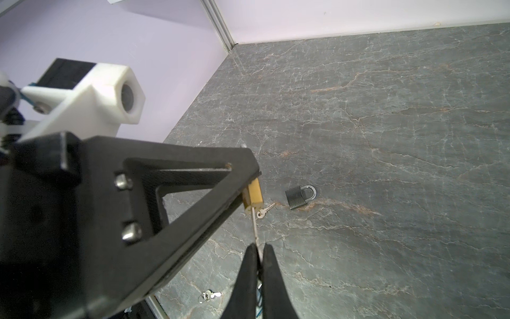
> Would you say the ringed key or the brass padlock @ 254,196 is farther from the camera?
the ringed key
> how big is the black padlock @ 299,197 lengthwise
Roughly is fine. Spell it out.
five centimetres
